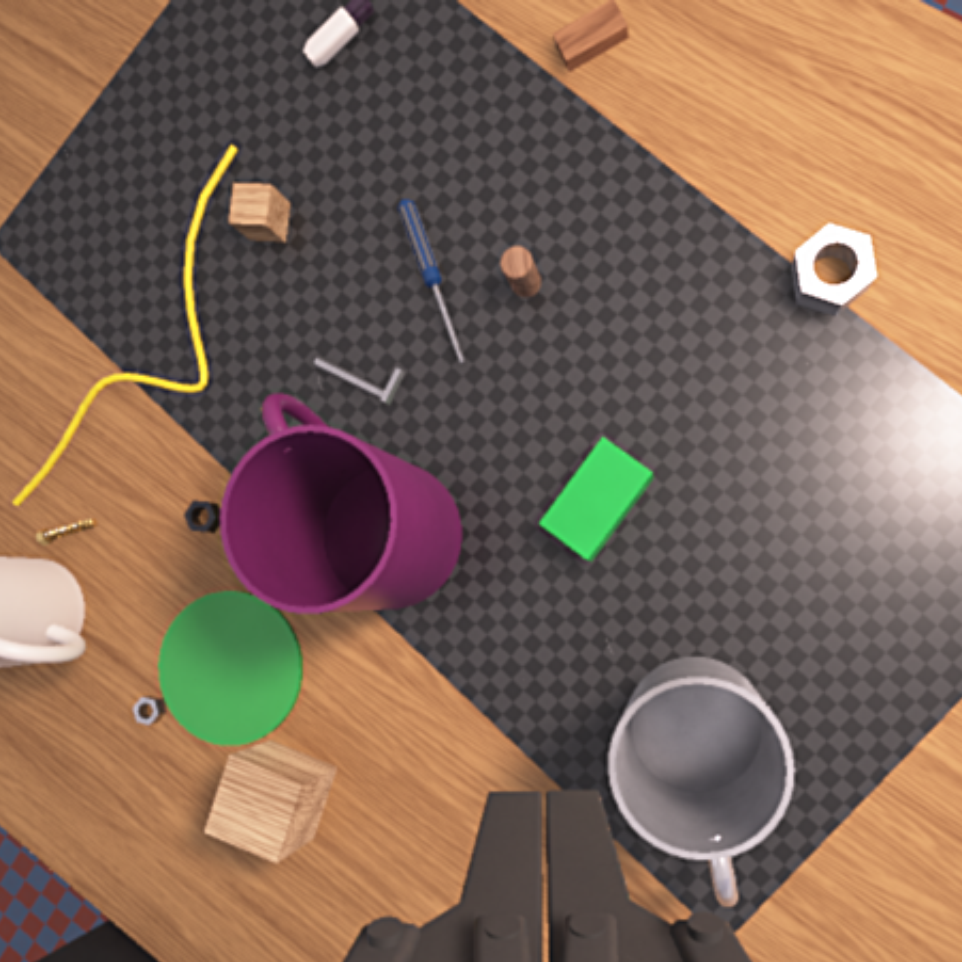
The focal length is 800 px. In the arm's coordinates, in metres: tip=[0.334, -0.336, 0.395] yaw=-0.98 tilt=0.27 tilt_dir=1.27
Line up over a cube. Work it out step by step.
Cube: at (269, 800)
Spot straight below the gripper: (638, 664)
Gap right in the picture ~ -0.207 m
Gap up in the picture ~ -0.074 m
Picture right, in the arm's axes = (cos(yaw), sin(yaw)) = (cos(-0.98), sin(-0.98)) = (0.557, -0.830)
Picture up, in the arm's axes = (-sin(yaw), cos(yaw)) = (0.830, 0.557)
Move = gap right * picture right + gap up * picture up = -0.207 * (0.557, -0.830) + (-0.074) * (0.830, 0.557) = (-0.177, 0.131) m
Target = tip + move = (0.334, -0.336) + (-0.177, 0.131) = (0.157, -0.205) m
Length of the move = sqrt((-0.177)**2 + 0.131**2) = 0.220 m
Lined up to begin with (within 0.02 m)? 0.220 >= 0.02, so no
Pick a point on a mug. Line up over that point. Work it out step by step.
Mug: at (700, 764)
Spot straight below the gripper: (638, 664)
Gap right in the picture ~ 0.034 m
Gap up in the picture ~ -0.057 m
Picture right, in the arm's axes = (cos(yaw), sin(yaw)) = (cos(-0.98), sin(-0.98)) = (0.557, -0.830)
Picture up, in the arm's axes = (-sin(yaw), cos(yaw)) = (0.830, 0.557)
Move = gap right * picture right + gap up * picture up = 0.034 * (0.557, -0.830) + (-0.057) * (0.830, 0.557) = (-0.028, -0.060) m
Target = tip + move = (0.334, -0.336) + (-0.028, -0.060) = (0.306, -0.396) m
Length of the move = sqrt((-0.028)**2 + (-0.060)**2) = 0.066 m
Lined up to begin with (within 0.02 m)? 0.066 >= 0.02, so no
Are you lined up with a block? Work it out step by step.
Block: at (596, 500)
Spot straight below the gripper: (638, 664)
Gap right in the picture ~ -0.021 m
Gap up in the picture ~ 0.094 m
Picture right, in the arm's axes = (cos(yaw), sin(yaw)) = (cos(-0.98), sin(-0.98)) = (0.557, -0.830)
Picture up, in the arm's axes = (-sin(yaw), cos(yaw)) = (0.830, 0.557)
Move = gap right * picture right + gap up * picture up = -0.021 * (0.557, -0.830) + 0.094 * (0.830, 0.557) = (0.066, 0.070) m
Target = tip + move = (0.334, -0.336) + (0.066, 0.070) = (0.400, -0.266) m
Length of the move = sqrt(0.066**2 + 0.070**2) = 0.096 m
Lined up (within 0.02 m)? 0.096 >= 0.02, so no
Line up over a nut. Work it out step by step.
Nut: at (835, 248)
Spot straight below the gripper: (638, 664)
Gap right in the picture ~ 0.112 m
Gap up in the picture ~ 0.230 m
Picture right, in the arm's axes = (cos(yaw), sin(yaw)) = (cos(-0.98), sin(-0.98)) = (0.557, -0.830)
Picture up, in the arm's axes = (-sin(yaw), cos(yaw)) = (0.830, 0.557)
Move = gap right * picture right + gap up * picture up = 0.112 * (0.557, -0.830) + 0.230 * (0.830, 0.557) = (0.253, 0.035) m
Target = tip + move = (0.334, -0.336) + (0.253, 0.035) = (0.587, -0.301) m
Length of the move = sqrt(0.253**2 + 0.035**2) = 0.255 m
Lined up to begin with (within 0.02 m)? 0.255 >= 0.02, so no
